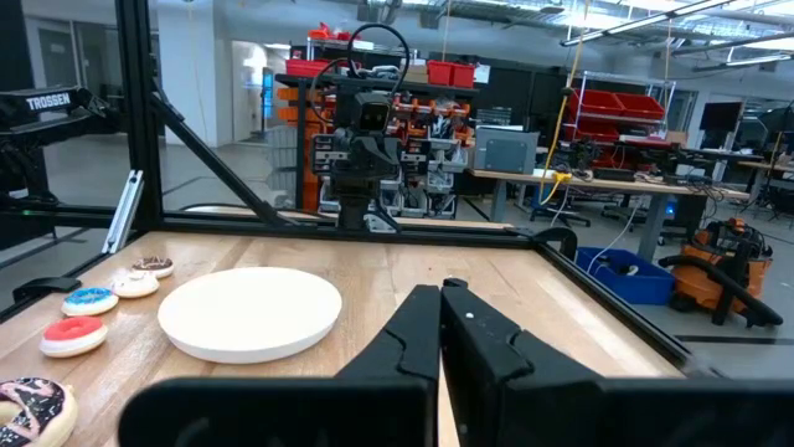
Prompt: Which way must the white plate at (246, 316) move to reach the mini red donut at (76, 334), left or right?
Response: left

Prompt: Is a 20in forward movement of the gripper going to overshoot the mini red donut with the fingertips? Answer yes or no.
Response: yes

